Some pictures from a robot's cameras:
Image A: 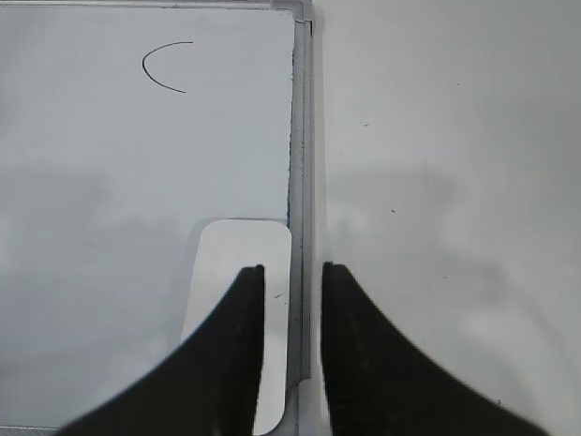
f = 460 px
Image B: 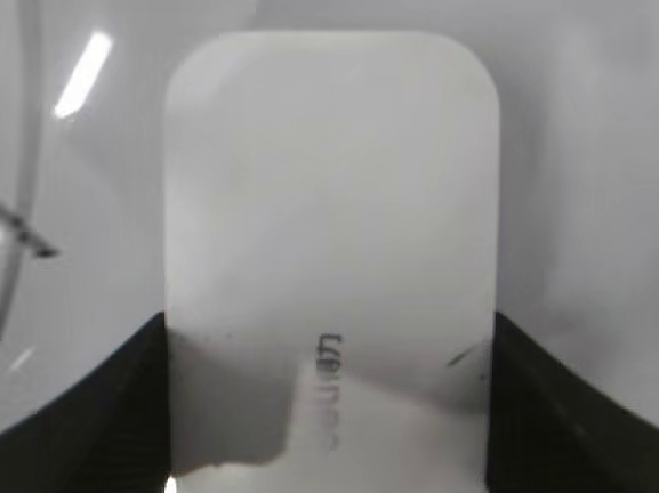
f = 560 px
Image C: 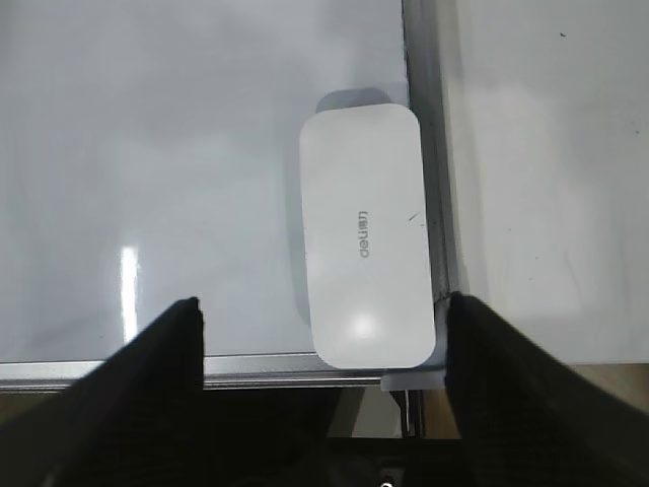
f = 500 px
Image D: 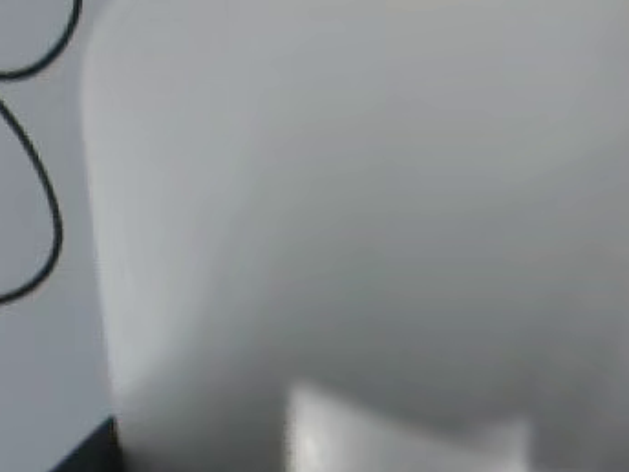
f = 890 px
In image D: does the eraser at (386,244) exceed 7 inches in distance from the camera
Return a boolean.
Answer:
False
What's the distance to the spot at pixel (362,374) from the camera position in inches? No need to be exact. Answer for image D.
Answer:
Approx. 4 inches
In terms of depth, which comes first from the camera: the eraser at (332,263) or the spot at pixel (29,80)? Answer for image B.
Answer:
The eraser at (332,263)
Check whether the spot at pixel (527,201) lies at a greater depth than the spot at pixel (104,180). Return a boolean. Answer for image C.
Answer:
False
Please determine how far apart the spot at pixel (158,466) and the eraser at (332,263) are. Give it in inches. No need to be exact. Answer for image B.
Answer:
Approx. 2 inches
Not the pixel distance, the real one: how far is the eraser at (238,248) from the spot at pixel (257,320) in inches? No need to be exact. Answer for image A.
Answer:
Approx. 8 inches
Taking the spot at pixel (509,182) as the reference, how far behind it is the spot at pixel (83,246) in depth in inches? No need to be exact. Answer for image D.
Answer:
Approx. 4 inches
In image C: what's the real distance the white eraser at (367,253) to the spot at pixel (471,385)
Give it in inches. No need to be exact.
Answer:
Approx. 6 inches
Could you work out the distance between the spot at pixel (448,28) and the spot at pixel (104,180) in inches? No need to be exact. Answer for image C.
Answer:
Approx. 9 inches
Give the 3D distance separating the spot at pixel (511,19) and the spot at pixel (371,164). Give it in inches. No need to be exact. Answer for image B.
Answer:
Approx. 2 inches
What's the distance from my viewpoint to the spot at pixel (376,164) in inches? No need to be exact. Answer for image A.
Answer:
Approx. 15 inches
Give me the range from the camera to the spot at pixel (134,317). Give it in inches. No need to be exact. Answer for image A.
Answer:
Approx. 12 inches
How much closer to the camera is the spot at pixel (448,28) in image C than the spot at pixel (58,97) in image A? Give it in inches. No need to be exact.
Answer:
6 inches
